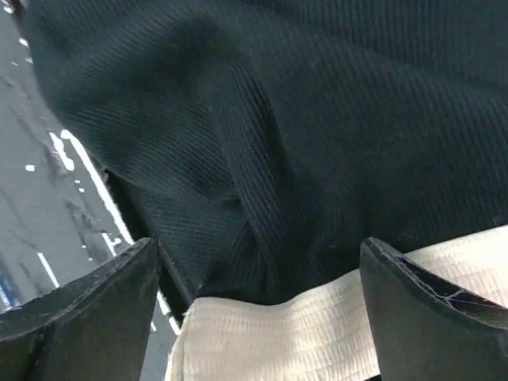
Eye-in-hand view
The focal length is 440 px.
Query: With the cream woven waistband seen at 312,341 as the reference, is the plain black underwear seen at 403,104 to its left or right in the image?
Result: Right.
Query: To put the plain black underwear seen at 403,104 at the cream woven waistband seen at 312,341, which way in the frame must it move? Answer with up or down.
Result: Down.
